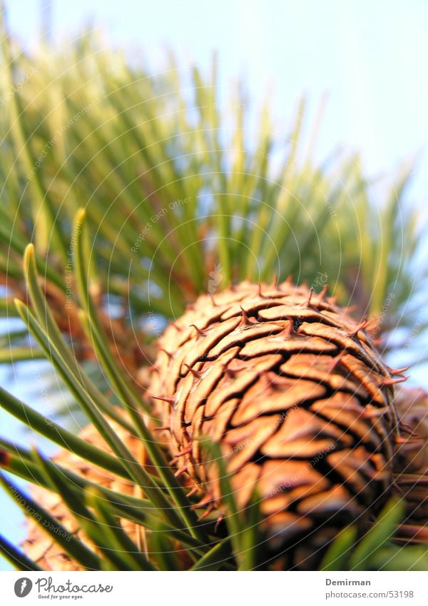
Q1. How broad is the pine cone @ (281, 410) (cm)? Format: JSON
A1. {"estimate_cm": 6.0}

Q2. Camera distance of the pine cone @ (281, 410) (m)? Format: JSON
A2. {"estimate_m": 0.176}

